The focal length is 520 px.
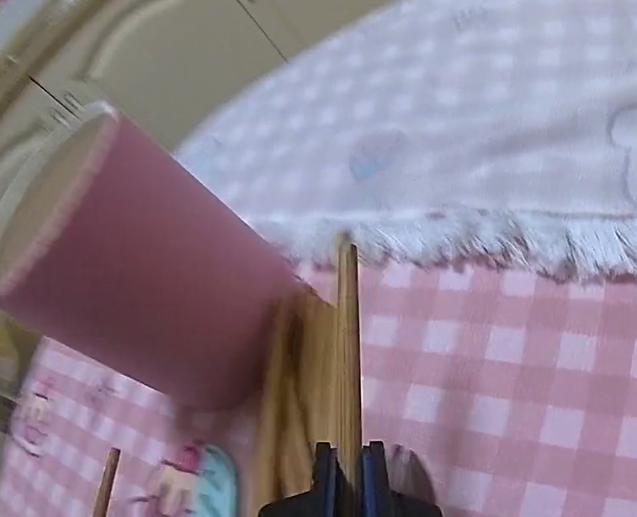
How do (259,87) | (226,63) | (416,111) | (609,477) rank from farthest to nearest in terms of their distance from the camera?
(226,63) → (259,87) → (416,111) → (609,477)

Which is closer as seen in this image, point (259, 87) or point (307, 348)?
point (307, 348)

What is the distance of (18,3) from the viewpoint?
1.27 m

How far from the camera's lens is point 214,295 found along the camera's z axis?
0.590ft

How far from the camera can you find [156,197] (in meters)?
0.16

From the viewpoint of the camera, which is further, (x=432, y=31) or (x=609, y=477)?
(x=432, y=31)

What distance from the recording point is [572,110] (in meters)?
0.19

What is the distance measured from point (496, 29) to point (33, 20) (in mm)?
1571

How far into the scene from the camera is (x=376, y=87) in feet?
0.89

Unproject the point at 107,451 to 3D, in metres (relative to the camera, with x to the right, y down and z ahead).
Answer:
(-0.110, 0.096, 0.238)

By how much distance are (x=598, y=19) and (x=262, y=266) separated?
0.661 ft

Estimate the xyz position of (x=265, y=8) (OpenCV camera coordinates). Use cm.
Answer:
(-12.5, -57.3, 108.8)

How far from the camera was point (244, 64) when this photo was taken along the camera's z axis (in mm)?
1144

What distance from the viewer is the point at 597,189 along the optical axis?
0.541 feet

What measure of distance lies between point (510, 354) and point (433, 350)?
2.7 centimetres

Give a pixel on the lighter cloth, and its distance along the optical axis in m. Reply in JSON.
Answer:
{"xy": [597, 87], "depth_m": 0.190}

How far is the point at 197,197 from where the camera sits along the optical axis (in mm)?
180

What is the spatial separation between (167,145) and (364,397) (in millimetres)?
1101
